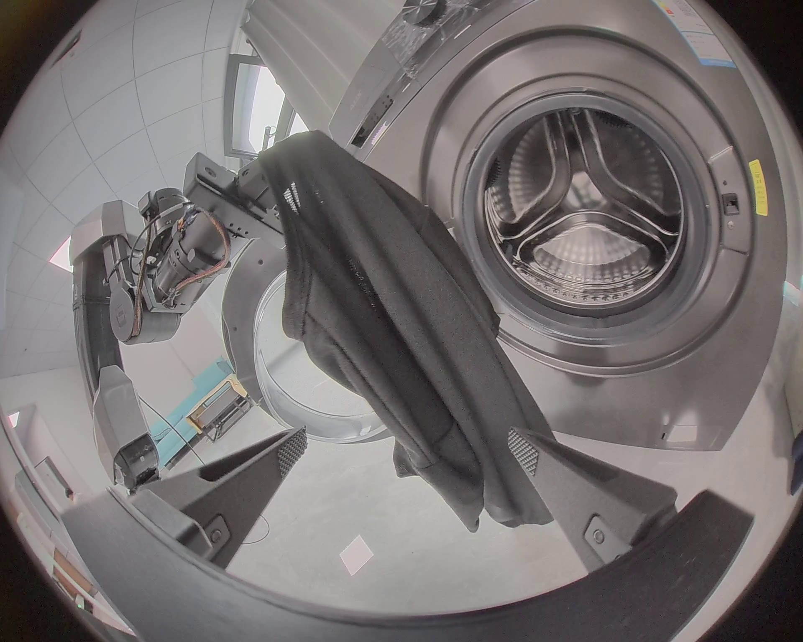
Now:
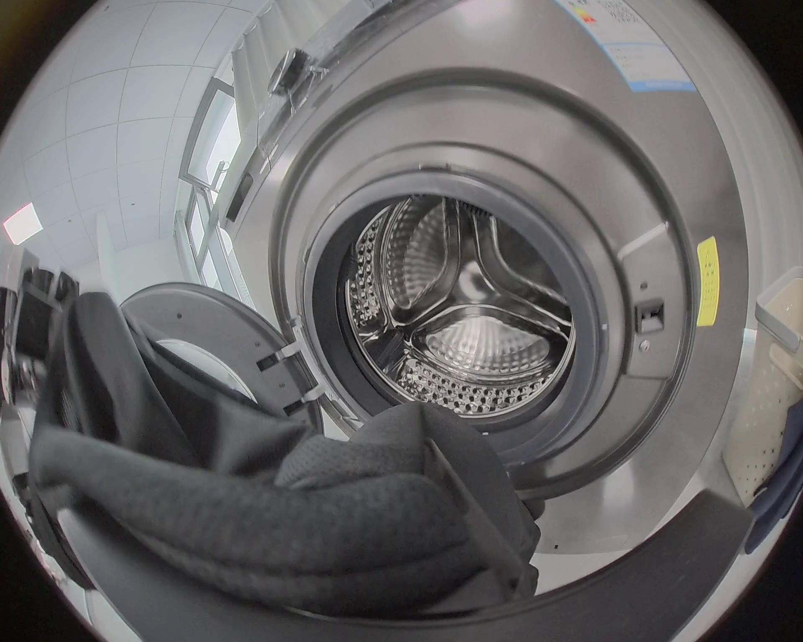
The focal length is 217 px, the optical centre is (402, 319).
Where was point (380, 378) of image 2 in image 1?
[518, 277]
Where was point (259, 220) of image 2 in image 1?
[404, 136]
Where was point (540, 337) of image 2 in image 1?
[642, 244]
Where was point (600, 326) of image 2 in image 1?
[705, 205]
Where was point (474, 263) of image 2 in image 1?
[582, 174]
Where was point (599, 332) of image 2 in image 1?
[705, 209]
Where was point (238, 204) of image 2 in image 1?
[367, 129]
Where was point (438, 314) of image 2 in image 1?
[548, 225]
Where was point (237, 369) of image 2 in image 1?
hidden
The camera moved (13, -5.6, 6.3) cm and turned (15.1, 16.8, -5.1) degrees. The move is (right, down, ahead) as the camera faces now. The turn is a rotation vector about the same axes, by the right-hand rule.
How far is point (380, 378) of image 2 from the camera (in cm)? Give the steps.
In image 1: (518, 277)
Lens distortion: too large to triangulate
Estimated depth ≈ 34.4 cm
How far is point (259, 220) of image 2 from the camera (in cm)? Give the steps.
In image 1: (404, 136)
Lens distortion: too large to triangulate
Estimated depth ≈ 24.2 cm
